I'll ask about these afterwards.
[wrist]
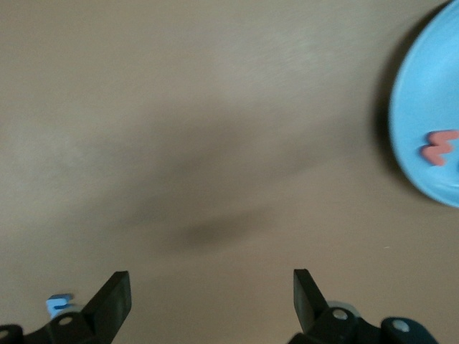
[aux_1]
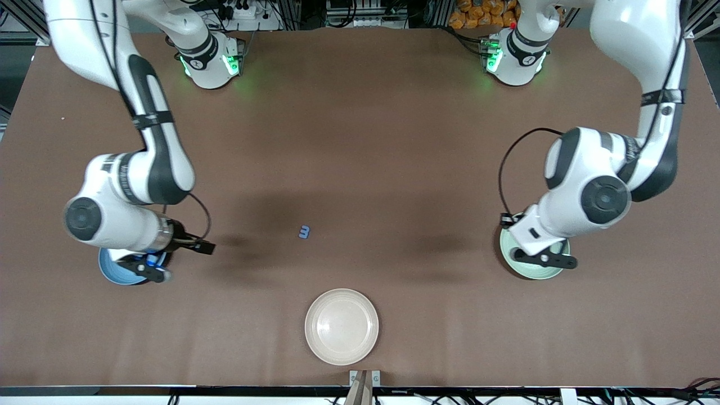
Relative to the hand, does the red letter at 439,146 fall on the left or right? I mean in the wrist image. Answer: Right
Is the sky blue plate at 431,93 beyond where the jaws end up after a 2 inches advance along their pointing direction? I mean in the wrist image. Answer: Yes
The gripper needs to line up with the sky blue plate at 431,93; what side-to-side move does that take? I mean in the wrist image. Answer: 7.7 inches to the right
